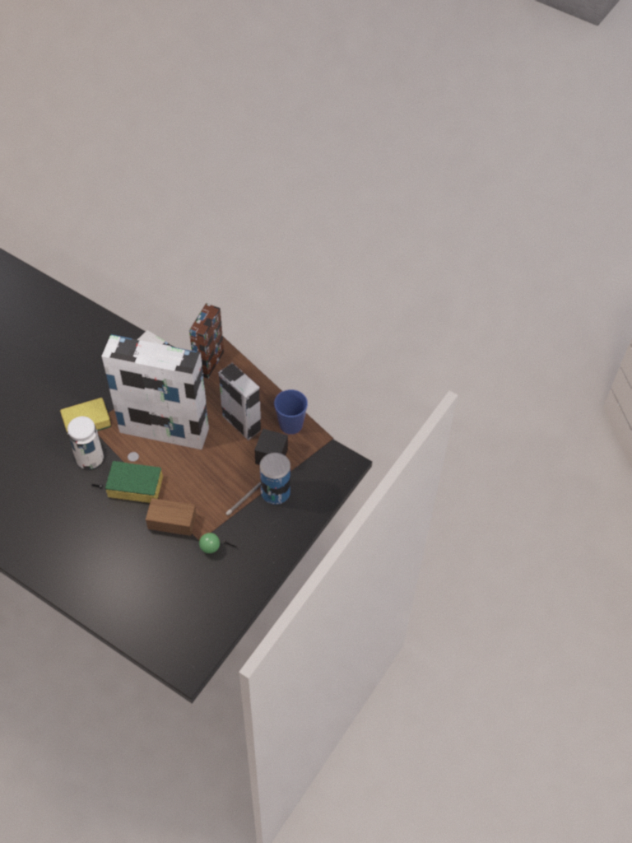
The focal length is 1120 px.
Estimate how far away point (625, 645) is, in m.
3.325
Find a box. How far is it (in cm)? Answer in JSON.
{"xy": [207, 337], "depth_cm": 261.0}
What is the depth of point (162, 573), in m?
2.434
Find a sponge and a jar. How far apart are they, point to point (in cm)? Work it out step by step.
Sponge: at (133, 482), depth ~ 251.0 cm
Jar: at (85, 443), depth ~ 247.9 cm
Difference in the image plane ~ 13.4 cm
Depth difference = 251.0 - 247.9 = 3.1 cm
Straight-line distance = sqrt(difference in the image plane**2 + depth difference**2) = sqrt(13.4**2 + 3.1**2) = 13.8 cm
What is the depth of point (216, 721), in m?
3.174
